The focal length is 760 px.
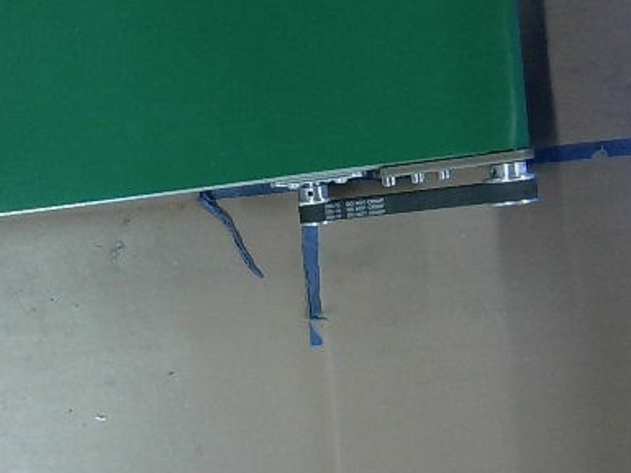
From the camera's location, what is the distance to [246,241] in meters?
0.464

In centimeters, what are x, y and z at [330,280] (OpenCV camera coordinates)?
(0.9, 2.7, 47.0)

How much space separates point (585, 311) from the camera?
48.4 centimetres

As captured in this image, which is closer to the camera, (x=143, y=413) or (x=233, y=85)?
(x=233, y=85)

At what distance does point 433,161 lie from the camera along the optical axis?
0.397 meters

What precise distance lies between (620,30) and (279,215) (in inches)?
9.02

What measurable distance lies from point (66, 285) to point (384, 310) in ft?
0.645

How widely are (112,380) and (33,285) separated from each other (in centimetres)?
7.6

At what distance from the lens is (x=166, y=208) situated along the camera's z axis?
0.459 meters

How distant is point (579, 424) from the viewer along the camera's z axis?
0.489 m

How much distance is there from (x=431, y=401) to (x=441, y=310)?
0.058 metres

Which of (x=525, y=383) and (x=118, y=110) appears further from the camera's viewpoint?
(x=525, y=383)

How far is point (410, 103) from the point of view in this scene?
39.3cm

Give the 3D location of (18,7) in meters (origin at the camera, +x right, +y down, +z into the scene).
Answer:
(-0.149, -0.116, 0.377)

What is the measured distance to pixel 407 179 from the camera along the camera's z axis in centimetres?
41.4

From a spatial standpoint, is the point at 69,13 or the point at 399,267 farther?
the point at 399,267

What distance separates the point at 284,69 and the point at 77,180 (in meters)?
0.120

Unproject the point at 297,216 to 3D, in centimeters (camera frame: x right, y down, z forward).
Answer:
(-1.1, -1.2, 46.6)

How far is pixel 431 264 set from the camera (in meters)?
0.474

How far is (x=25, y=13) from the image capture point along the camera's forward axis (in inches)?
14.84

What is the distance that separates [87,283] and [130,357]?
0.173 ft
